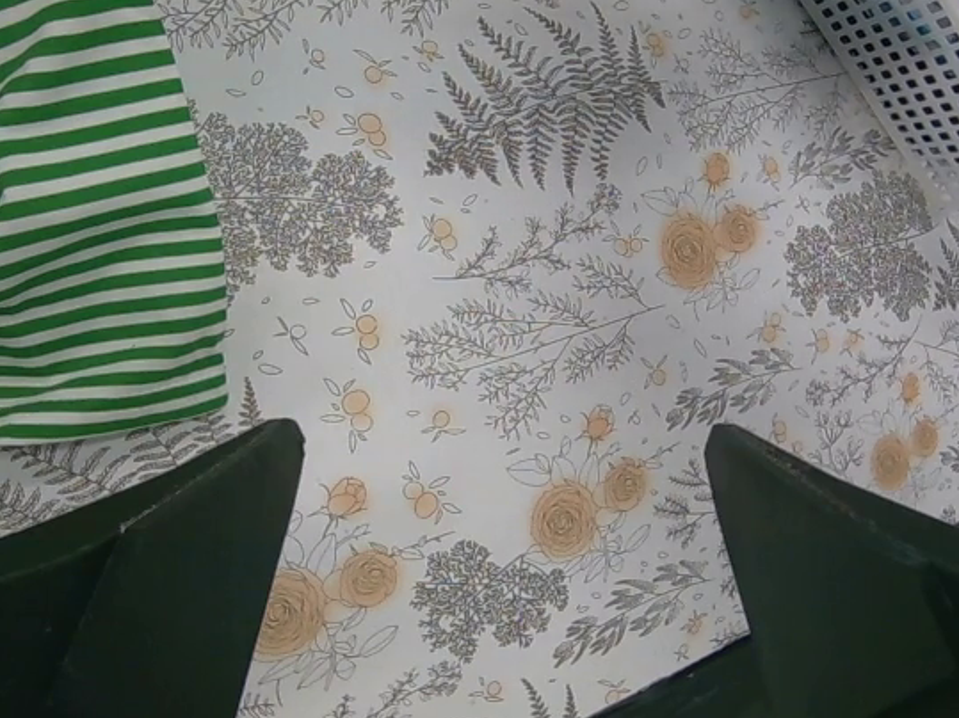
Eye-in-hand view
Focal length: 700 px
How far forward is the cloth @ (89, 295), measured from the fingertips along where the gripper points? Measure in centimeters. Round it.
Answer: Approximately 9 centimetres.
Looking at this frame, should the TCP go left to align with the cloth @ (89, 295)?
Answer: Yep.
